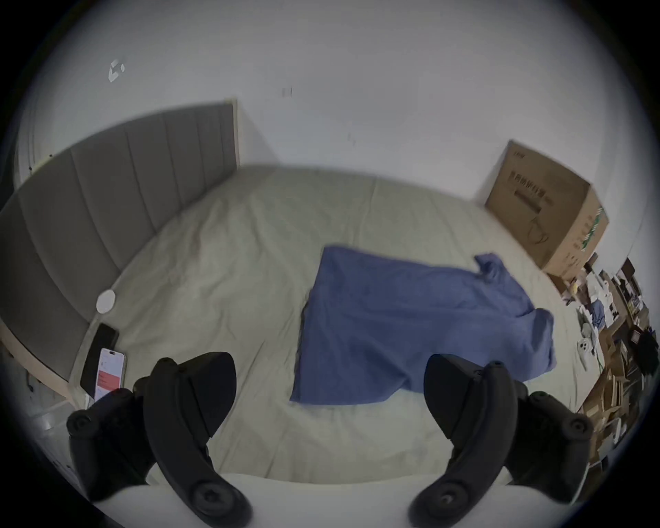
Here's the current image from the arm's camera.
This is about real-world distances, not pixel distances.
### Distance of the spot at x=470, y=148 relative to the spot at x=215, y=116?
124.8 centimetres.

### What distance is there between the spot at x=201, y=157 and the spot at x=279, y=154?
42.8 centimetres.

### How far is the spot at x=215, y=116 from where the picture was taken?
54.5 centimetres.

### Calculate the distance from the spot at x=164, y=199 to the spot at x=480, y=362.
87.5 centimetres.

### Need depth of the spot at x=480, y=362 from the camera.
26.0 centimetres.

